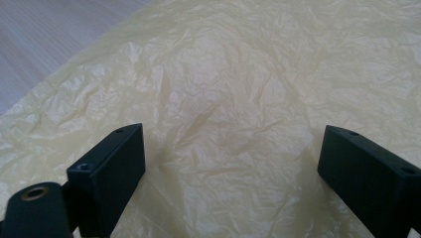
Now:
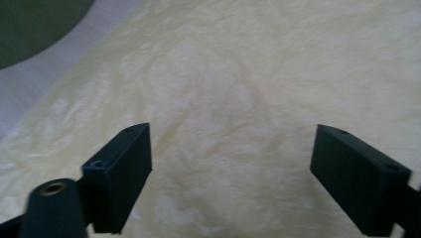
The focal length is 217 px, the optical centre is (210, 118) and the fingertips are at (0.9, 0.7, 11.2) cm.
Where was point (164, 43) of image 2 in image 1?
[194, 29]
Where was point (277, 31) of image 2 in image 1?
[312, 30]
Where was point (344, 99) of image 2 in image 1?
[388, 104]
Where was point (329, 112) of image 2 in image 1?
[372, 116]
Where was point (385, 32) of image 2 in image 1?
out of view
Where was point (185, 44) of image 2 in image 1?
[216, 33]
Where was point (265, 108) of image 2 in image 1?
[301, 107]
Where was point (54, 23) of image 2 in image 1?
out of view
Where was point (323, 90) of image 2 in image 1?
[364, 93]
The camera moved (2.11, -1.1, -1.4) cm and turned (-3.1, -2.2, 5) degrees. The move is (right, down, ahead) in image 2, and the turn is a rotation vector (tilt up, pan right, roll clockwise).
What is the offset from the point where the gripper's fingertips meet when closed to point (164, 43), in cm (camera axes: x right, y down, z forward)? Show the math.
In image 1: (194, 29)
Lens distortion: small
With the camera's turn undone = (194, 29) rotated by (3.1, 2.2, -5) degrees = (194, 17)
Disparity in x = 194 − 164 = 30 px
Pixels from centre = 194 − 210 = -16 px
Depth = (focal length × move right − pixels from centre × move ahead) ÷ disparity = (217 × 2.11 − (-16) × (-1.4)) ÷ 30 = (457.87 − 22.4) ÷ 30 = 435.47 ÷ 30 = 14.5 cm
Right of the camera = (x − centre x) × depth ÷ focal length = (164 − 210) × 14.5 ÷ 217 = -3.1 cm
Down from the camera = (y − centre y) × depth ÷ focal length = (43 − 118) × 14.5 ÷ 217 = -5.0 cm
Offset = (right, down, depth) − fingertips = (-3.1, -5.0, 14.5) − (0.9, 0.7, 11.2) = (-4.0, -5.7, 3.3) cm
Would closing now pinch that exact spot? no
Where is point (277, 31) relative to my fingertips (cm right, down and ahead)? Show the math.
In image 1: (312, 30)
Lens distortion: small
With the camera's turn undone = (312, 30) rotated by (3.1, 2.2, -5) degrees = (316, 5)
Disparity in x = 316 − 277 = 39 px
Pixels from centre = 316 − 210 = 106 px
Depth = (focal length × move right − pixels from centre × move ahead) ÷ disparity = (217 × 2.11 − 106 × (-1.4)) ÷ 39 = (457.87 − (-148.4)) ÷ 39 = 606.27 ÷ 39 = 15.5 cm
Right of the camera = (x − centre x) × depth ÷ focal length = (277 − 210) × 15.5 ÷ 217 = 4.8 cm
Down from the camera = (y − centre y) × depth ÷ focal length = (31 − 118) × 15.5 ÷ 217 = -6.2 cm
Offset = (right, down, depth) − fingertips = (4.8, -6.2, 15.5) − (0.9, 0.7, 11.2) = (3.9, -6.9, 4.3) cm
Would closing now pinch that exact spot? no
